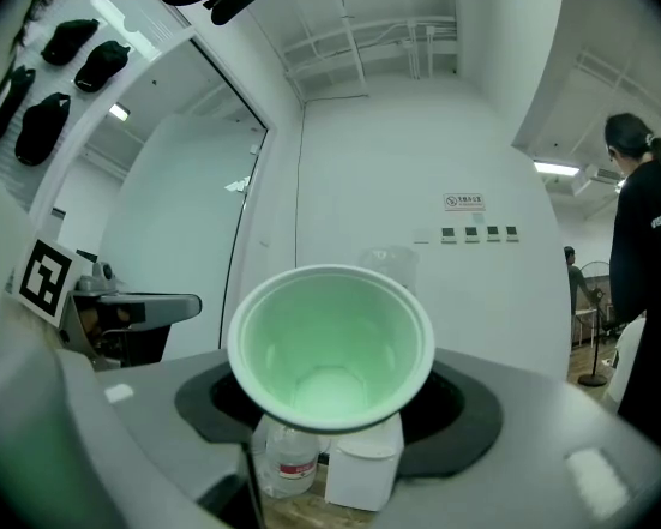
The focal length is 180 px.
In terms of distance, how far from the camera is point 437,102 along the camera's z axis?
115.7cm

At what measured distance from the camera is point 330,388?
0.106 m

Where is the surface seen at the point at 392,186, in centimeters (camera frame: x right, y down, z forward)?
(42.2, -52.2, 111.1)

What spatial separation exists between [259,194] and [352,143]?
0.858 metres

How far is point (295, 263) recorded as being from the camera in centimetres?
120.4

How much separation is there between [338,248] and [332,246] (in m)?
0.044

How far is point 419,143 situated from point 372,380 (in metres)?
1.565

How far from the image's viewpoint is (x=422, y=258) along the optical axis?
965 millimetres

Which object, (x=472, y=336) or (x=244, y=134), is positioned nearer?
(x=472, y=336)

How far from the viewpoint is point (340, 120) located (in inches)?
55.15

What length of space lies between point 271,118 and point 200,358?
1757mm

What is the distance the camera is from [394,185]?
111.0 cm

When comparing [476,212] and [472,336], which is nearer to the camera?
[472,336]

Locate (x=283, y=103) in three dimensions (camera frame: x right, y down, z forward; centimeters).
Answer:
(-45.3, -152.6, 132.1)

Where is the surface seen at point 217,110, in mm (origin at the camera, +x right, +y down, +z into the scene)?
(-908, -1207, 1010)

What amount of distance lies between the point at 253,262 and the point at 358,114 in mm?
1600

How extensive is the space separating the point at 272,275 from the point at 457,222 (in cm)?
125.5

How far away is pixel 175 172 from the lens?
0.841 m

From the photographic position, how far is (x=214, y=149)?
1000 mm

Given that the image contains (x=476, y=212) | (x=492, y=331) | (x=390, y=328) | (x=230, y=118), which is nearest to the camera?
(x=390, y=328)

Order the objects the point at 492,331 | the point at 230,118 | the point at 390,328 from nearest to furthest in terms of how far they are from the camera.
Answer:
1. the point at 390,328
2. the point at 492,331
3. the point at 230,118

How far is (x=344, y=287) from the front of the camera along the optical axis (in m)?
0.099

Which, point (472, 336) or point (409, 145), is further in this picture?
point (409, 145)
